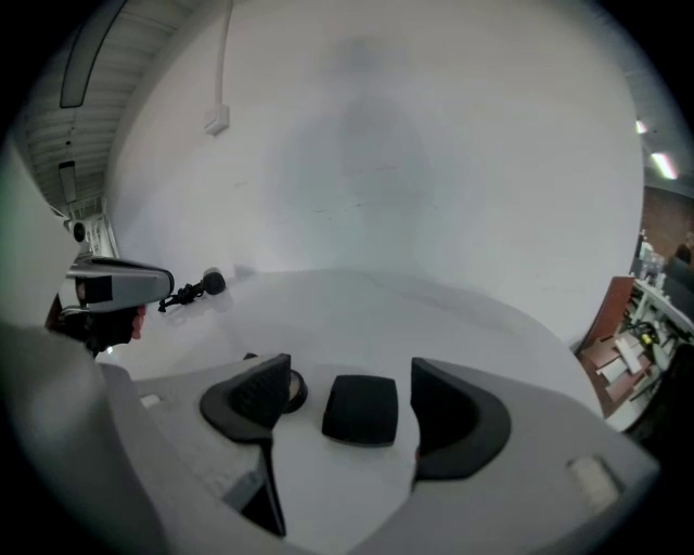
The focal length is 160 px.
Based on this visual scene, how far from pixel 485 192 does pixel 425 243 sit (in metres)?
0.210

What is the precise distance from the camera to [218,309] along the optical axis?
1.165 feet

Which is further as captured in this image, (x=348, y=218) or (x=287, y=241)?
(x=287, y=241)

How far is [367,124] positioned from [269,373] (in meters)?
0.494

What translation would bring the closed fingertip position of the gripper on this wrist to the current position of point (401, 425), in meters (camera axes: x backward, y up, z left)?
(-0.017, -0.092, -0.057)

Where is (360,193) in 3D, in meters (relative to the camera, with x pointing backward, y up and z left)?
(-0.393, 0.214, -0.026)

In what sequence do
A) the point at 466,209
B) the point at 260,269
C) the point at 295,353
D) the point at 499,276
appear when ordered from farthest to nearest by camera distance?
1. the point at 260,269
2. the point at 499,276
3. the point at 466,209
4. the point at 295,353

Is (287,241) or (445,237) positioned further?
(287,241)

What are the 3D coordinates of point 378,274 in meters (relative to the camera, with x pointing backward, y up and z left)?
(-0.440, 0.005, -0.077)

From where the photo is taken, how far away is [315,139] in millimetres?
351

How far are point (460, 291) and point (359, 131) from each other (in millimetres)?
445

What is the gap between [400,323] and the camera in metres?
0.255

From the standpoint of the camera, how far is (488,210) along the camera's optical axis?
1.101ft

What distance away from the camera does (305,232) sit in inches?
18.37

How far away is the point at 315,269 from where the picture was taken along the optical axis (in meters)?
0.512

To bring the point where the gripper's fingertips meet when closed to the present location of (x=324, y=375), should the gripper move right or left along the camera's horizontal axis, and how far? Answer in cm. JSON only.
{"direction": "left", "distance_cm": 2.5}

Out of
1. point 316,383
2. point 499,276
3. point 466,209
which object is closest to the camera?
point 316,383

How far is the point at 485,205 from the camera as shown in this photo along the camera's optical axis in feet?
1.094

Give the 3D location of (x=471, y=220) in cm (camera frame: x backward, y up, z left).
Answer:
(-35.8, 14.6, -31.3)

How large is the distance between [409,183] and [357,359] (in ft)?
1.299

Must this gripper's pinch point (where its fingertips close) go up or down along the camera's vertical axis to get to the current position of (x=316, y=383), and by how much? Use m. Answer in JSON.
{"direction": "down", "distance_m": 0.077}

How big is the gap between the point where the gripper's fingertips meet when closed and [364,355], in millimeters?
119

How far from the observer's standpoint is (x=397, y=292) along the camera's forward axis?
346 mm

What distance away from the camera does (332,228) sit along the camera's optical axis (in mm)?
446

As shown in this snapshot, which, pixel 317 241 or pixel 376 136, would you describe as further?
pixel 317 241

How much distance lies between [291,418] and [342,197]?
17.77 inches

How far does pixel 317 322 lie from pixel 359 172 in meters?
0.363
